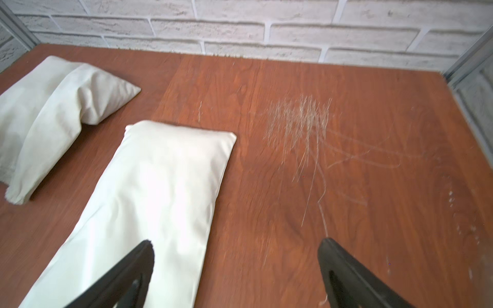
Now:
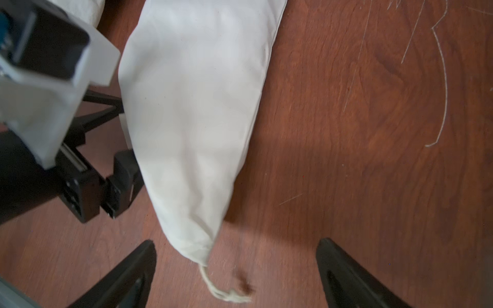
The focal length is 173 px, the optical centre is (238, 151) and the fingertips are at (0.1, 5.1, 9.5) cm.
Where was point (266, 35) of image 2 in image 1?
[210, 197]
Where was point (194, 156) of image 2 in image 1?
out of view
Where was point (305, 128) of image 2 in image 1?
[235, 277]
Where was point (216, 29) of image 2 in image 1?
[170, 197]
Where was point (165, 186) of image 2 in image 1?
out of view
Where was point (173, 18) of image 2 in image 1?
[134, 193]
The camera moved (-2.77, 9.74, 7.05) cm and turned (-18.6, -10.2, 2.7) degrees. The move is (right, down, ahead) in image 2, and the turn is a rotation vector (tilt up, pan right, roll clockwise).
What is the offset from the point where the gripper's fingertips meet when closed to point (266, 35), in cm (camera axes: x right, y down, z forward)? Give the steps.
Match in image 1: (210, 197)
Lens distortion: small, but non-square pixels can throw off triangulation
Depth ≈ 18.5 cm
Right of the camera ≈ 3.1 cm
Down from the camera ≈ -11.6 cm
Offset = (right, down, depth) - fingertips = (3.1, -11.6, 18.5) - (0.1, 5.1, 9.5) = (3.0, -16.7, 9.0) cm
Would the fingertips close on that exact spot? no
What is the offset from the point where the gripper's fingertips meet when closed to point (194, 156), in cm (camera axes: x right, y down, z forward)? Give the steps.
Match in image 1: out of view, so can't triangulate
Depth ≈ 16.1 cm
Right of the camera = (x - centre x) * depth / focal length = (194 - 238) * 16.1 / 173 = -4.1 cm
Down from the camera = (y - centre y) * depth / focal length = (156 - 151) * 16.1 / 173 = 0.5 cm
Offset = (right, down, depth) - fingertips = (-4.1, 0.5, 16.1) - (0.1, 5.1, 9.5) = (-4.2, -4.6, 6.6) cm
Would the fingertips close on that exact spot? no
